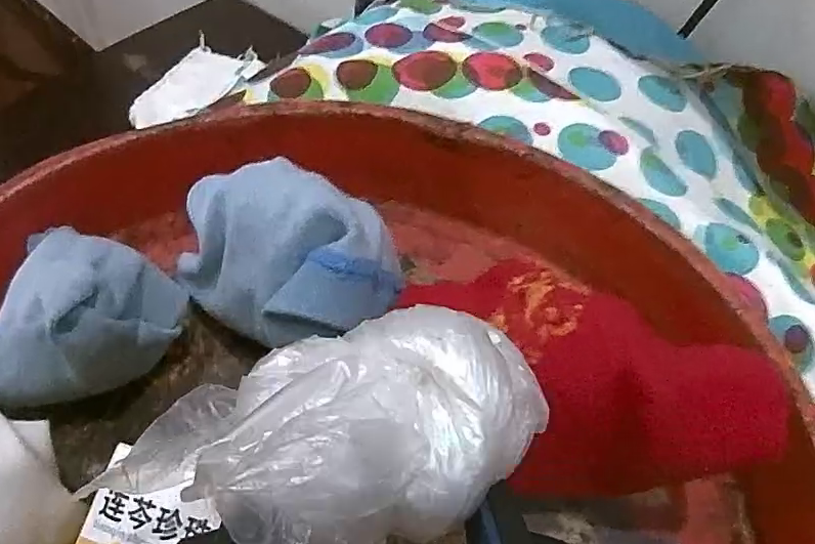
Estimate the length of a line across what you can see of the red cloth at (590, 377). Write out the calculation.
True span ≈ 5.6 cm
Endpoints: (544, 496), (622, 298)
Apparent span = √((622 − 544)² + (496 − 298)²) = 213 px
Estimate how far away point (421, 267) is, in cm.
22.7
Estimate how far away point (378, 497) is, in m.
0.09
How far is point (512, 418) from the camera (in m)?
0.10
